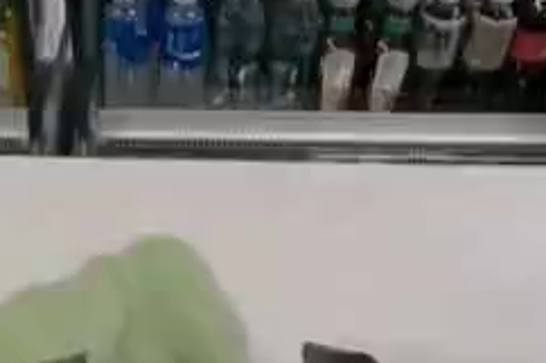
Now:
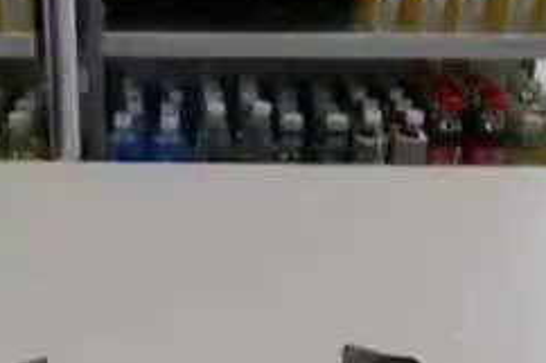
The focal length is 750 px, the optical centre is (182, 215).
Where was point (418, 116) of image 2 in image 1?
out of view
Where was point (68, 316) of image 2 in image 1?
out of view
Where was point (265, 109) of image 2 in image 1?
out of view
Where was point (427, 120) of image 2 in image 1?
out of view
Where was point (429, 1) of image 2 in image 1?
out of view
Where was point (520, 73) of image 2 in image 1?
out of view
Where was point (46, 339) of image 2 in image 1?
out of view
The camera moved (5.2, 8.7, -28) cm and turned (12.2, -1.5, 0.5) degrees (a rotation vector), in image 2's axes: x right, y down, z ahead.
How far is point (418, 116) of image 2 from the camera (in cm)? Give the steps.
Match in image 1: out of view, so can't triangulate
Estimated depth ≈ 132.9 cm
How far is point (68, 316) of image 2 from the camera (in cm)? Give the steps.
Match in image 1: out of view, so can't triangulate
Estimated depth ≈ 41.1 cm
